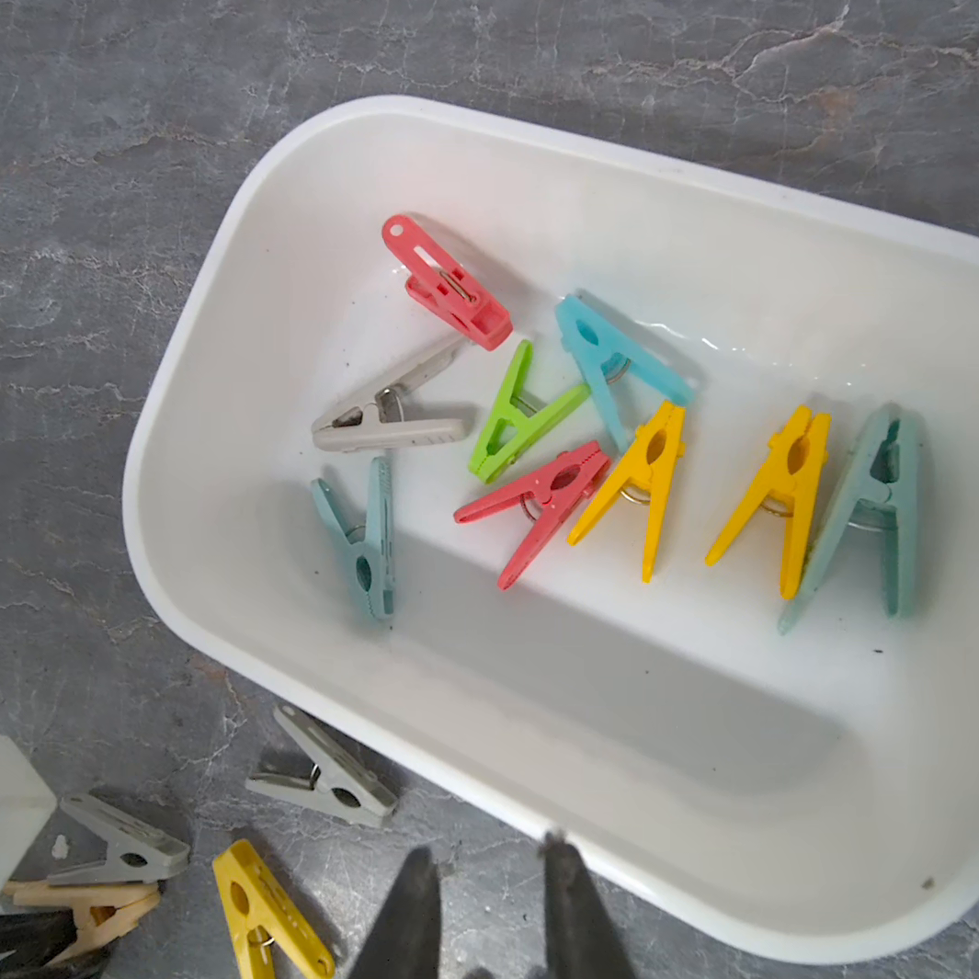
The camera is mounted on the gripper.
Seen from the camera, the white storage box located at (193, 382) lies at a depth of 19.4 cm.
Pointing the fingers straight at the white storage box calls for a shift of 9.0 cm left and 4.1 cm up.
